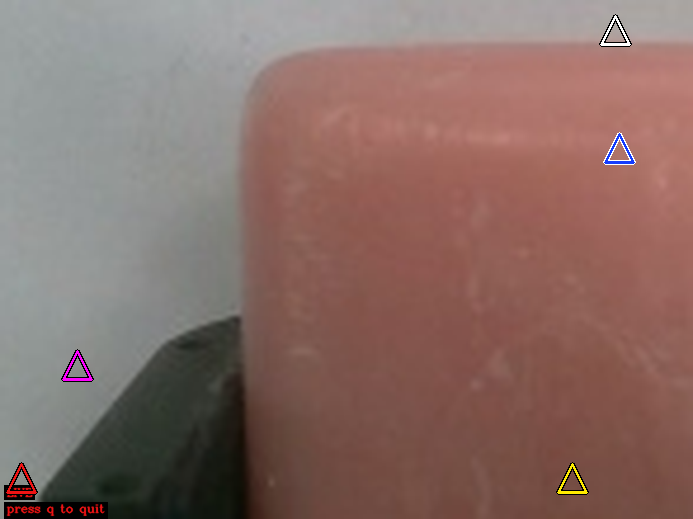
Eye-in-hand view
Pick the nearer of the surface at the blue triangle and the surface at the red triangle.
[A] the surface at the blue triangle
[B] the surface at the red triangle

A

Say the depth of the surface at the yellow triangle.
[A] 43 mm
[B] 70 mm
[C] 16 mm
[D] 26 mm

B

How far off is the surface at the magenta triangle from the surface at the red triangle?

13 mm

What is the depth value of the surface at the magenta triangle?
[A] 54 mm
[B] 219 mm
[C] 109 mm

C

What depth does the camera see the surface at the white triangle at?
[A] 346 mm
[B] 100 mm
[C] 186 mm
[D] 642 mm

B

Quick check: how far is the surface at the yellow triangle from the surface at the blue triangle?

23 mm

